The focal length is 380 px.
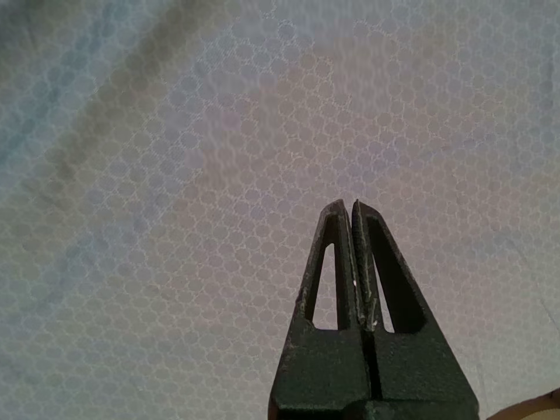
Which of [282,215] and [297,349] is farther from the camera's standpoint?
[282,215]

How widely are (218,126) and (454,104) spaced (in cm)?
11.3

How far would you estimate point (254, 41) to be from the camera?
0.161 metres

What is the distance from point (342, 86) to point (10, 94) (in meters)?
0.132

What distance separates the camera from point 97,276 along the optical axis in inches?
7.11

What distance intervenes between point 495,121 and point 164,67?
15.7cm

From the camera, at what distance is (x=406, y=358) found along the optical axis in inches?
2.91

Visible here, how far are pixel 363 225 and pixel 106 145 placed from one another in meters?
0.116

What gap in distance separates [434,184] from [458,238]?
0.036 m

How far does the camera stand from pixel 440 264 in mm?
198

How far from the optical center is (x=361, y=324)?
0.084 meters

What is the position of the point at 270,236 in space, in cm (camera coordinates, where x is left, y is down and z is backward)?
(0.4, 1.3, -18.5)

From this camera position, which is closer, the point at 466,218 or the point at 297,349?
the point at 297,349

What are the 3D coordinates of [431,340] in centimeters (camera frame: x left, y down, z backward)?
(-3.2, 2.8, -7.7)

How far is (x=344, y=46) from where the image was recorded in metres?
0.164

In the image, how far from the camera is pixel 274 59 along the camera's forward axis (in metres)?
0.163

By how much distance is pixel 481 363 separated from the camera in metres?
0.224

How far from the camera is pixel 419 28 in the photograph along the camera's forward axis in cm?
16.5

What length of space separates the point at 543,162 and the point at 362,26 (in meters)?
0.122

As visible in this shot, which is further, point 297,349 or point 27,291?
point 27,291

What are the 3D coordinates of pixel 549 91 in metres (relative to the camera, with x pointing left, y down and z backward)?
(-0.137, -0.061, -0.177)
